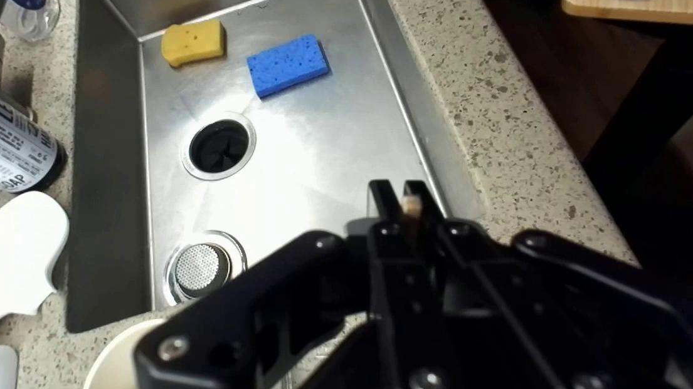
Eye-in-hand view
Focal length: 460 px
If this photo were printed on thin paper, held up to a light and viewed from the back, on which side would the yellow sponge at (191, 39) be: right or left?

right

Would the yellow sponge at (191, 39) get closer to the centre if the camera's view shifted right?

no

